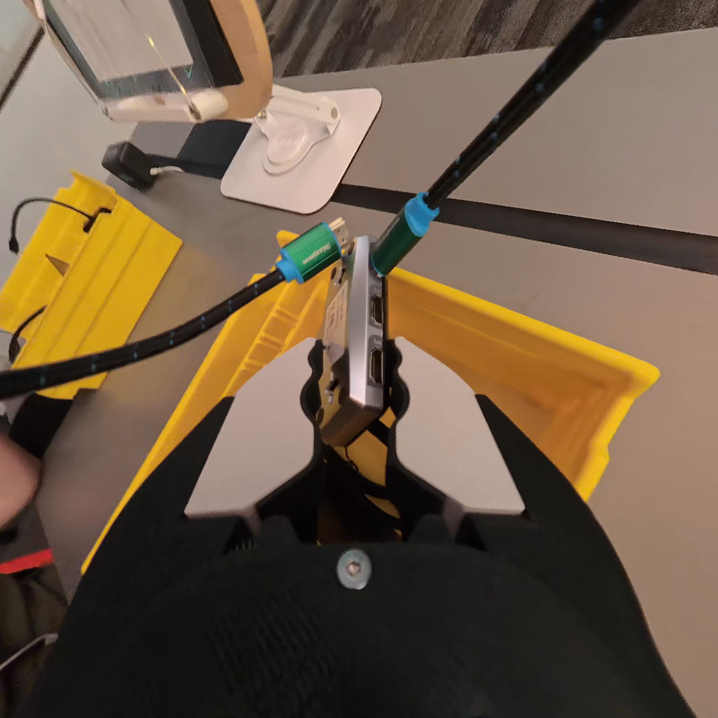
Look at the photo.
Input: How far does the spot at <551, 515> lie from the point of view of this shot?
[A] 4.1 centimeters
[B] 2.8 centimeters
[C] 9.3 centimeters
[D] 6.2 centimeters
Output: [D]
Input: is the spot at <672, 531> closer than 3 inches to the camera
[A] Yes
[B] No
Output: [B]
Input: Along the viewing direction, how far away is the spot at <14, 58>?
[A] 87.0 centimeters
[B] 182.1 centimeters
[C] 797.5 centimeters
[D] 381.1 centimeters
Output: [B]
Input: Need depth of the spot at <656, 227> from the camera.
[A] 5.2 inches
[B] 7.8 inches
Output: [B]
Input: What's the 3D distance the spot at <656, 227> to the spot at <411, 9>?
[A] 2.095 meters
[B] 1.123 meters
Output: [A]
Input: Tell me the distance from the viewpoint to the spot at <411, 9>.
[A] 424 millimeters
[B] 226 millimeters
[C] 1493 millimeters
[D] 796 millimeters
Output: [C]
